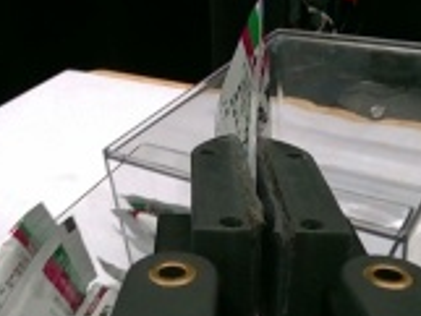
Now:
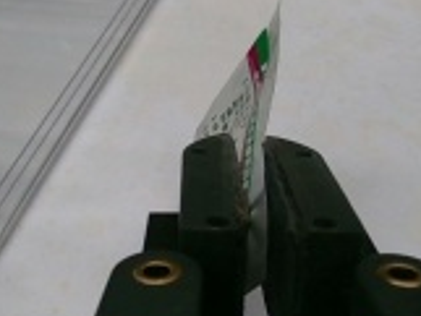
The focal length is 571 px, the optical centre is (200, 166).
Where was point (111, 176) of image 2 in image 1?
out of view
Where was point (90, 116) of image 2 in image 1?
out of view
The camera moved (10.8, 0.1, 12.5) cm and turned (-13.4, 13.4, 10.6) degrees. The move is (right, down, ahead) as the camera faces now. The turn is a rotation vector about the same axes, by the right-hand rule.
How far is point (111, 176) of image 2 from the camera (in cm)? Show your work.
Match in image 1: out of view, so can't triangulate
Estimated depth ≈ 20.6 cm
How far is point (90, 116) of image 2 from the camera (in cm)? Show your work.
Match in image 1: out of view, so can't triangulate
Estimated depth ≈ 22.8 cm
